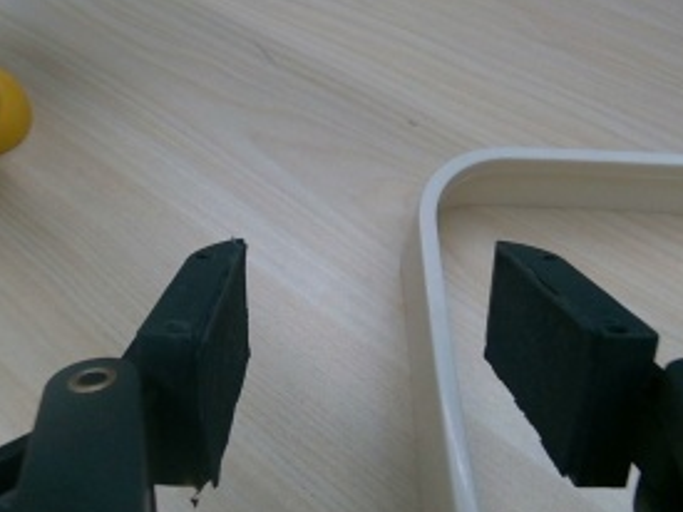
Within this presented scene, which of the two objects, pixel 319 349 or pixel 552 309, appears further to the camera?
pixel 319 349

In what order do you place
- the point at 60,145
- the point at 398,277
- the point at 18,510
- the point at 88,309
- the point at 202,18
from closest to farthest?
the point at 18,510
the point at 88,309
the point at 398,277
the point at 60,145
the point at 202,18

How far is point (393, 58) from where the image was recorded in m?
0.289

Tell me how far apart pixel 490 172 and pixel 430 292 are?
0.068 metres

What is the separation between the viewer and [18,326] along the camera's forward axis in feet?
0.581

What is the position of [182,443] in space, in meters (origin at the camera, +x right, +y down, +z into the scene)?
(-0.022, 0.026, 0.073)

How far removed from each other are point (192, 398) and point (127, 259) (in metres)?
0.141

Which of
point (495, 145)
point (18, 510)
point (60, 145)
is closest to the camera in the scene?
point (18, 510)

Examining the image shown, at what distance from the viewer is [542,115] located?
0.270 metres

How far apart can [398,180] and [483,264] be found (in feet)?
0.172

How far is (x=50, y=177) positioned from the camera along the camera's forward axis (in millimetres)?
218

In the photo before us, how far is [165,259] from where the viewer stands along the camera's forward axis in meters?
0.199

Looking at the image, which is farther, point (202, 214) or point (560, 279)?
point (202, 214)

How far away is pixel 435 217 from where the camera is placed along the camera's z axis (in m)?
0.177

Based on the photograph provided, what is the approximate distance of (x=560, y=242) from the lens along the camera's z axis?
0.728 feet

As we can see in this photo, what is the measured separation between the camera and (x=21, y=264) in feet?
0.628

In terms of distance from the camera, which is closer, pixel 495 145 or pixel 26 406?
pixel 26 406

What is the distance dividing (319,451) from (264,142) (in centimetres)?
13.7

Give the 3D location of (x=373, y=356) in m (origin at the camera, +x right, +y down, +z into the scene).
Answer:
(0.011, 0.034, 0.184)

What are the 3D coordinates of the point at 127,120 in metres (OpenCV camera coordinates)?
(-0.098, -0.062, 0.242)

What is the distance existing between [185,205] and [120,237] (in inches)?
1.11

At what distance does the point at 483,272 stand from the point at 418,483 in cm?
8.5

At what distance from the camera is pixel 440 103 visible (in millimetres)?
269
